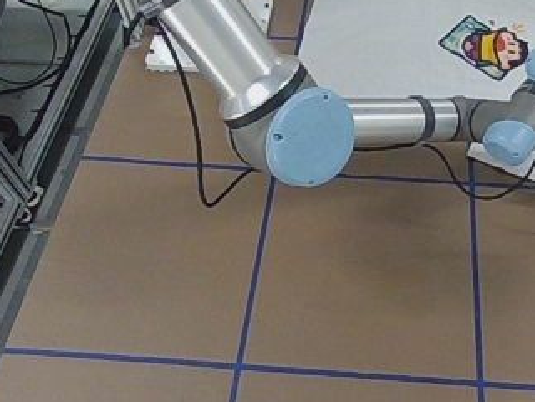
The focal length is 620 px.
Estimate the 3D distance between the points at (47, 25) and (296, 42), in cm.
168.3
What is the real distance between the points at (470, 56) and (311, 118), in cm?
83.6
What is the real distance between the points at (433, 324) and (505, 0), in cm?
90.3
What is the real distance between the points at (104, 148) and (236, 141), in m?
0.680
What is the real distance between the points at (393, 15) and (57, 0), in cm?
182.1
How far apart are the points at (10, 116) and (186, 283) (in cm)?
159.2
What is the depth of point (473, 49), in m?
1.451
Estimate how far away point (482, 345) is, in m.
1.044
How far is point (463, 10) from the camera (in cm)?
152.4
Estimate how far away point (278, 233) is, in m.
1.166
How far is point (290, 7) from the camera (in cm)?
154.5
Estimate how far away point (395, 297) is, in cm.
109.2
